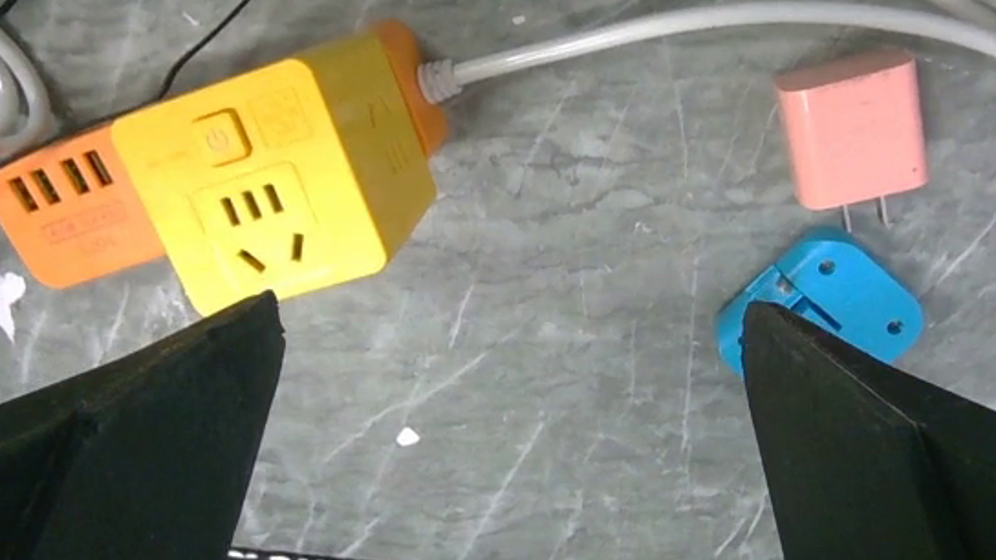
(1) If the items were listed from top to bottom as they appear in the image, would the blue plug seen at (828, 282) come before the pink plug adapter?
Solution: No
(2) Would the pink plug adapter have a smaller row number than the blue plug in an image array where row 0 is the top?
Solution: Yes
